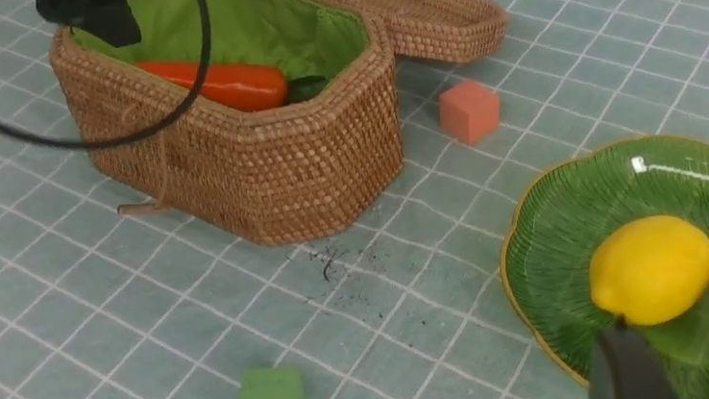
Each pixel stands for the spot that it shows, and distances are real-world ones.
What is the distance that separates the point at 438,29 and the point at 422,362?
0.283 meters

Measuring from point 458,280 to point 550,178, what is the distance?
0.100 m

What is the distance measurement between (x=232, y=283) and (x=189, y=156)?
0.100 metres

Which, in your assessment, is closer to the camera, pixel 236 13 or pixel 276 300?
pixel 276 300

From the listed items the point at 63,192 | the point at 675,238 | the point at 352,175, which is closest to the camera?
the point at 675,238

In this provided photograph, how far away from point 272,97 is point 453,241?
6.99 inches

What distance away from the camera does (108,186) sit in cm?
73.9

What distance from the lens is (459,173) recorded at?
0.708m

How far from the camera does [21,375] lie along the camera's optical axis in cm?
60.8

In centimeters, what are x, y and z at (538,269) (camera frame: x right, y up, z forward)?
(13.1, -5.0, 61.9)

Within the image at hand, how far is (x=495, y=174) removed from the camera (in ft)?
2.312

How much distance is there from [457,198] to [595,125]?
5.78 inches

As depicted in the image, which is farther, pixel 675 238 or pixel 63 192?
pixel 63 192

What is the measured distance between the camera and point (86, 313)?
641mm

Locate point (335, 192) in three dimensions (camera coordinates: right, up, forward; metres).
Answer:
(-0.013, 0.005, 0.621)

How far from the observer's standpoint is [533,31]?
0.844 m

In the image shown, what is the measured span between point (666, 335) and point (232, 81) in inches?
14.26

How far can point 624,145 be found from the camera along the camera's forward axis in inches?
25.50

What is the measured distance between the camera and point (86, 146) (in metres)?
0.692

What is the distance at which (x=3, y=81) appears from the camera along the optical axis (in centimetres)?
86.7

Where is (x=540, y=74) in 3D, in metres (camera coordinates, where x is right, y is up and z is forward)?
(0.171, 0.115, 0.794)

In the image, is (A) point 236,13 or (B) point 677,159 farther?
(A) point 236,13

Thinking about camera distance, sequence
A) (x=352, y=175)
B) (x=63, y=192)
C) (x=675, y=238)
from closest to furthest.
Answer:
(x=675, y=238)
(x=352, y=175)
(x=63, y=192)
